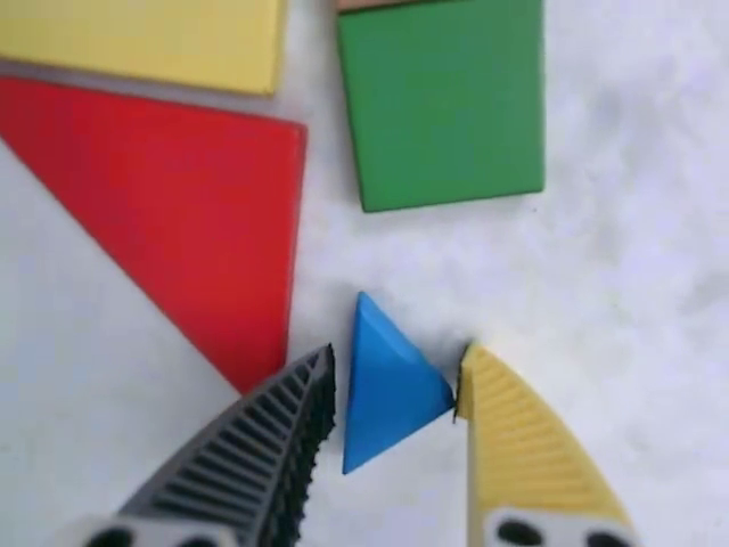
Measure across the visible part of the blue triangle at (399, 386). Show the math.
Actual size ≈ 2.3 cm
Endpoints: (349, 383), (451, 391)
Apparent size = sqrt((451 - 349)^2 + (391 - 383)^2) = 102 px
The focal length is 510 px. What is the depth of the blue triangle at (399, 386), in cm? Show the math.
Distance = focal length * actual size / apparent size = 510 * 2.3 / 102 = 11.5 cm
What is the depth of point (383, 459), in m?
0.136
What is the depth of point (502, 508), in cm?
7.8
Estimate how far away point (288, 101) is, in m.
0.105
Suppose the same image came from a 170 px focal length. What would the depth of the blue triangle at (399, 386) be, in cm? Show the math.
Distance = focal length * actual size / apparent size = 170 * 2.3 / 102 = 3.8 cm
